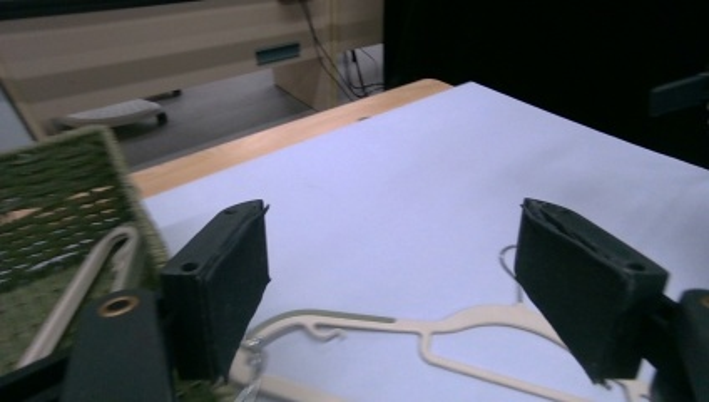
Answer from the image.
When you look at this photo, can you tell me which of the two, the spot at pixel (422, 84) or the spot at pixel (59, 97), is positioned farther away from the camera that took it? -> The spot at pixel (59, 97).
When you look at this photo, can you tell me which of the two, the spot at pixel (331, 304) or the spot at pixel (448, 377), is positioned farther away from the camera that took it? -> The spot at pixel (331, 304).
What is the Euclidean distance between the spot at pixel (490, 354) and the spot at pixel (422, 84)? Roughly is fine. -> 0.60 meters.
